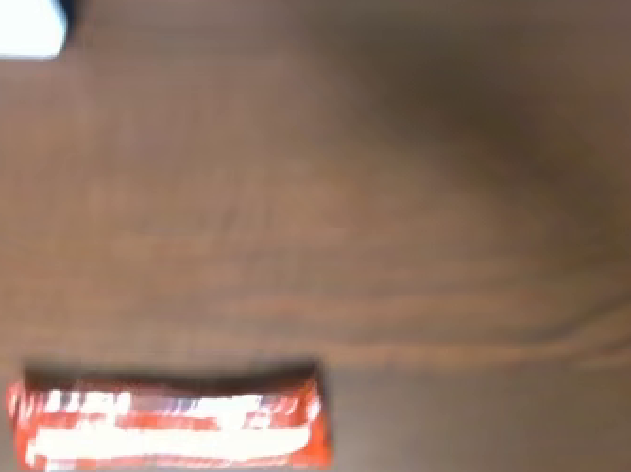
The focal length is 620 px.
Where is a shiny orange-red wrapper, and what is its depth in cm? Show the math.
Pixel: (91, 423)
Edge pixels: (14, 425), (326, 421)
Size in pixels = sqrt((326 - 14)^2 + (425 - 421)^2) = 312 px
Actual size ≈ 17.3 cm
Depth = focal length * actual size / size in pixels = 620 * 17.3 / 312 = 34.4 cm
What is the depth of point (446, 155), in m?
0.352
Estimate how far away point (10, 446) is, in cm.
35.3
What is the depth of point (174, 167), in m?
0.356
